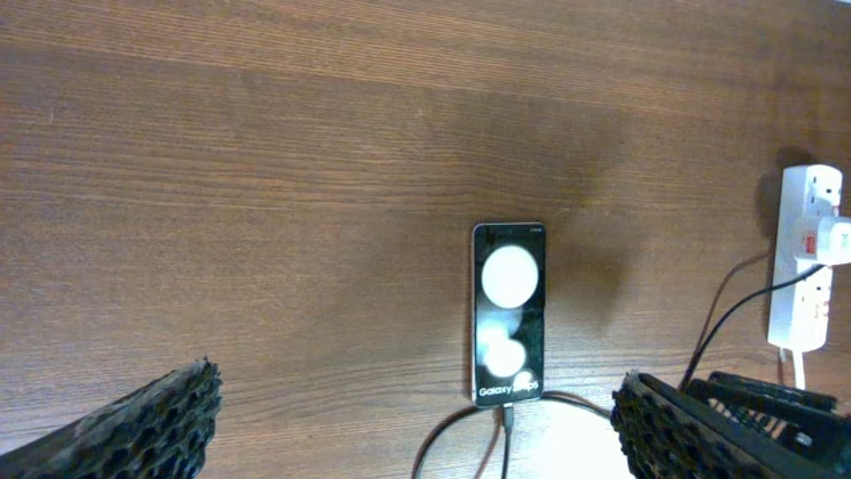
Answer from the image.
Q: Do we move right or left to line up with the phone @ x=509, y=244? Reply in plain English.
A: That's right.
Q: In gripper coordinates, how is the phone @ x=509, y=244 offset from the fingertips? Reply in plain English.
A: Move 74 millimetres to the right, 99 millimetres down and 271 millimetres forward.
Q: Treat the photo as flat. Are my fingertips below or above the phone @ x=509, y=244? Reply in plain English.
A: The fingertips appear below the phone @ x=509, y=244 in the photo.
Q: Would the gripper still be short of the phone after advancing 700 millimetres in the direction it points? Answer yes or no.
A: no
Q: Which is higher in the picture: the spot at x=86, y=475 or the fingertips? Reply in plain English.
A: The fingertips are higher in the picture.
